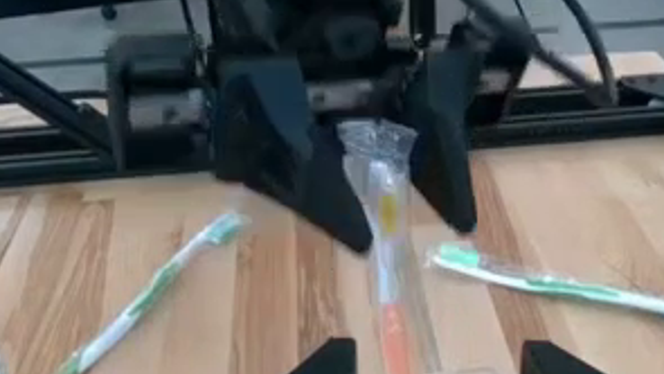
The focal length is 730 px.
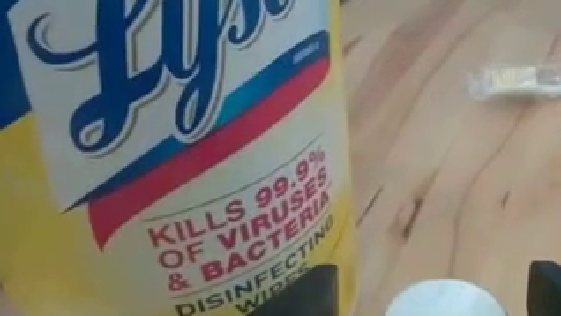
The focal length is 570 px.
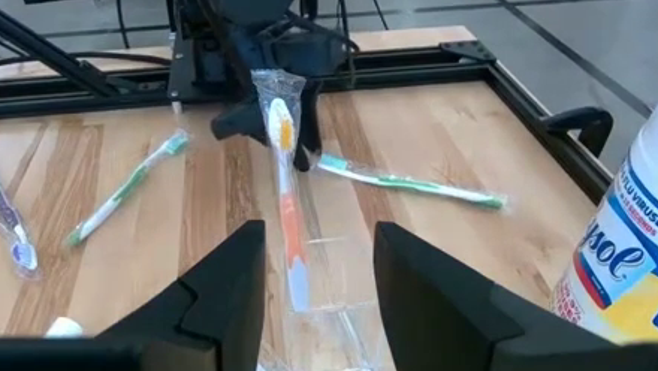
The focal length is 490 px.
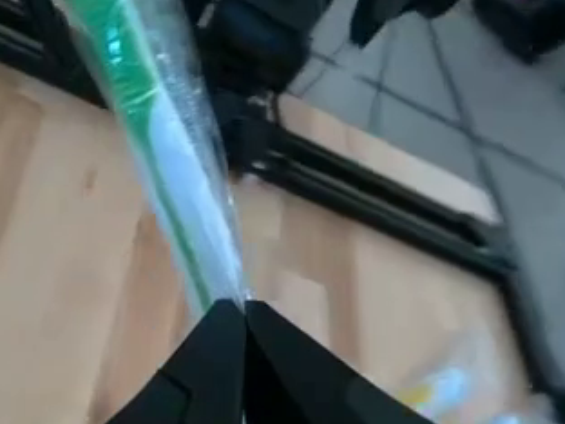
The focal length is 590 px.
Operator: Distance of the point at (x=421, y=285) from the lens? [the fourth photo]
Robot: 615 millimeters
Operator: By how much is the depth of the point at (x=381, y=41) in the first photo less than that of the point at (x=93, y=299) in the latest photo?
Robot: 80 millimeters
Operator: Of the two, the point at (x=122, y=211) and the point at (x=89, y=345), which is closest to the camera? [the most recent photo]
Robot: the point at (x=89, y=345)
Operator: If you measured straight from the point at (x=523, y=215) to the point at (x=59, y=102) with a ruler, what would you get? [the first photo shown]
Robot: 386 millimeters
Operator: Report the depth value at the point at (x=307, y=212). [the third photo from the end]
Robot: 150 millimeters
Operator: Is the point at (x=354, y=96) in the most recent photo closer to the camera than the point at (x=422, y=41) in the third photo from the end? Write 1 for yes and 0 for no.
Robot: 0
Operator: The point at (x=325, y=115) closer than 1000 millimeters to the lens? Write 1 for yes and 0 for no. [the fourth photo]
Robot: 1
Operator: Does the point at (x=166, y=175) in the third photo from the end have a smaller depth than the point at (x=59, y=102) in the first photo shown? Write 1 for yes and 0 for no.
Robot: 1
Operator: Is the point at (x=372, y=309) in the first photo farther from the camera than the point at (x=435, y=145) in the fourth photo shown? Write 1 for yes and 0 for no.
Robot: 0
